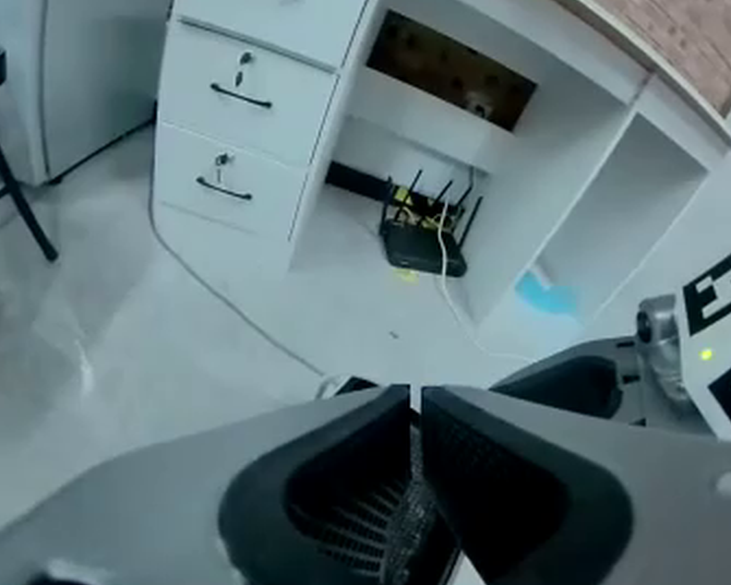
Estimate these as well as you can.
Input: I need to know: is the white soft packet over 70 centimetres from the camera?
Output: white soft packet not found
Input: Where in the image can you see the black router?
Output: <424, 241>
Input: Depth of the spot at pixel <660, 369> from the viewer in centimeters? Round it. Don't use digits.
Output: thirteen centimetres
